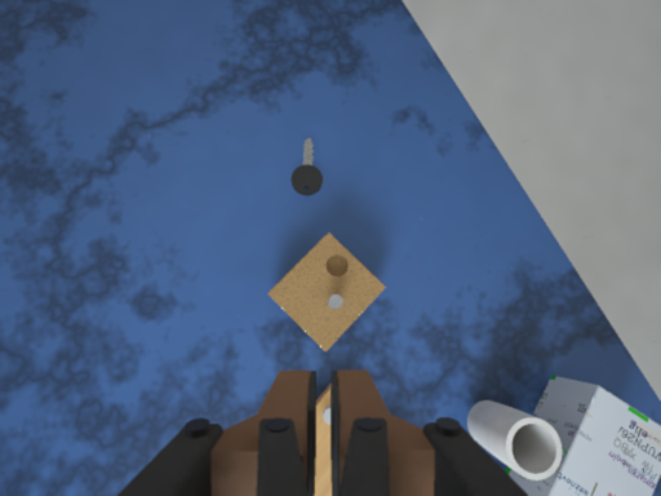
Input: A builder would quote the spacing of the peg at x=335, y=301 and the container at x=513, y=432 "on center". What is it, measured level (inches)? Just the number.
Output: 5.9
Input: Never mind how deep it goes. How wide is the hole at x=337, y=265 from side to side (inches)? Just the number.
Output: 0.6
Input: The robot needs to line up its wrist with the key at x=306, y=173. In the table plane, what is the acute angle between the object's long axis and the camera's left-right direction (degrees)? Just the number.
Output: 74
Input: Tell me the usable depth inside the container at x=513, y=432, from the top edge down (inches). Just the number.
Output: 2.1
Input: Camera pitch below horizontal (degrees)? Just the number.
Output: 78
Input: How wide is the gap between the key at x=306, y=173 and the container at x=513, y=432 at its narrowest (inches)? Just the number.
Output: 8.1
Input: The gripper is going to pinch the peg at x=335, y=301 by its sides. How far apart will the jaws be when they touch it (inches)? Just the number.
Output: 0.4
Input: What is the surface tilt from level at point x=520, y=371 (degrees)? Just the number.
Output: 0
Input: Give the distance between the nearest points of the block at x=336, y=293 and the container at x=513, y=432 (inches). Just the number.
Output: 4.4
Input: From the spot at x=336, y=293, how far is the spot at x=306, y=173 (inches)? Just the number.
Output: 4.3
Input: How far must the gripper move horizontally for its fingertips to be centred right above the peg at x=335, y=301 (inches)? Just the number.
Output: 1.6
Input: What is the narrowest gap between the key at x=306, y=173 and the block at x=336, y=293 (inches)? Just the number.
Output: 1.6
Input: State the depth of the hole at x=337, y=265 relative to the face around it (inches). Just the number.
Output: 0.2
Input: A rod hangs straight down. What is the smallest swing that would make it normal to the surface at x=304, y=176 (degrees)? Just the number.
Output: 0
